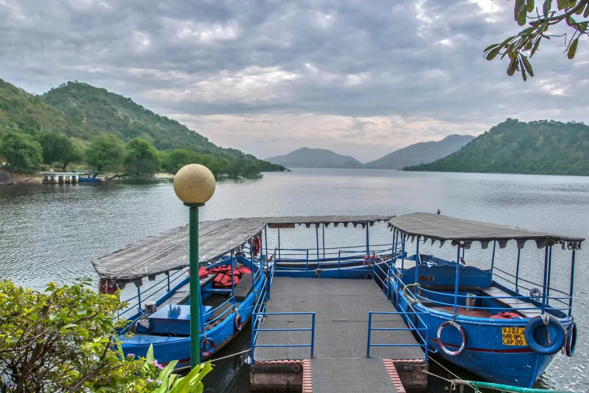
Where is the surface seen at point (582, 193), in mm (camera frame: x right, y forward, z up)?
(56668, 76060, 573)

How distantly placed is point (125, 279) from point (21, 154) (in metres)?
79.3

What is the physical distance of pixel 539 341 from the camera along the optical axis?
9254mm

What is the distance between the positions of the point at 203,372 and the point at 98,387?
126 cm

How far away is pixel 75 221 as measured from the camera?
37.4 meters

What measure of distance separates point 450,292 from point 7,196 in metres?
56.6

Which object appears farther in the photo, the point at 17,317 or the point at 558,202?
the point at 558,202

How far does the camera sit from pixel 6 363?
3.53 m

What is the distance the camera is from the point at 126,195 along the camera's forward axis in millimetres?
62610

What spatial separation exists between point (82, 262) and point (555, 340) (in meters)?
23.6

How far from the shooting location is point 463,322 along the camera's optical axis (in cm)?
1000

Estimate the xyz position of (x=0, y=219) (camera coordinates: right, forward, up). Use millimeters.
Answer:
(-25675, 36189, -2021)

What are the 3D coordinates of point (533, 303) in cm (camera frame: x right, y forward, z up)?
(674, 1089, -301)

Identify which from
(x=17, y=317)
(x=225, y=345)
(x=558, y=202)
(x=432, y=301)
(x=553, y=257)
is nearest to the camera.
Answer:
(x=17, y=317)

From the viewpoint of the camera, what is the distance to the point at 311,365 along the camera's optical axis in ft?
29.6

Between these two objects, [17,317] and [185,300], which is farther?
[185,300]

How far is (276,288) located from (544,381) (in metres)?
9.01

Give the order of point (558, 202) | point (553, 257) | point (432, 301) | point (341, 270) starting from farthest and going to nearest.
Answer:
1. point (558, 202)
2. point (553, 257)
3. point (341, 270)
4. point (432, 301)

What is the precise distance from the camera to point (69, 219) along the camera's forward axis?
3831 cm

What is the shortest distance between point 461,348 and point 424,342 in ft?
4.29

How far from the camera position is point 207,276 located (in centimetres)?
1535

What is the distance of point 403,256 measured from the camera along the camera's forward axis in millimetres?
14737

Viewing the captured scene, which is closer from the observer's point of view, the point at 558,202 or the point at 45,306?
the point at 45,306
